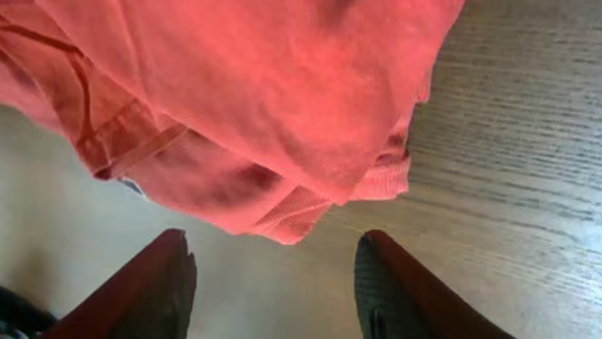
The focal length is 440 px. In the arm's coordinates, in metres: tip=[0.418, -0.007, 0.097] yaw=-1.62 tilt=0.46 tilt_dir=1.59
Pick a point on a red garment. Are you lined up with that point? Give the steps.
Red garment: pixel (209, 30)
Where the gripper would land: (365, 162)
Gap right in the image ~ -0.050 m
Gap up in the image ~ 0.042 m
Image right, in the arm's axes = (cos(yaw), sin(yaw)) = (cos(-1.62), sin(-1.62)) = (-0.049, -0.999)
Image up, in the arm's axes = (-sin(yaw), cos(yaw)) = (0.999, -0.049)
Move = gap right * image right + gap up * image up = -0.050 * (-0.049, -0.999) + 0.042 * (0.999, -0.049) = (0.044, 0.048) m
New position = tip + move = (0.418, -0.007) + (0.044, 0.048) = (0.462, 0.041) m
Length of the move = sqrt(0.044**2 + 0.048**2) = 0.065 m
Lined up (within 0.02 m)? 0.065 >= 0.02, so no
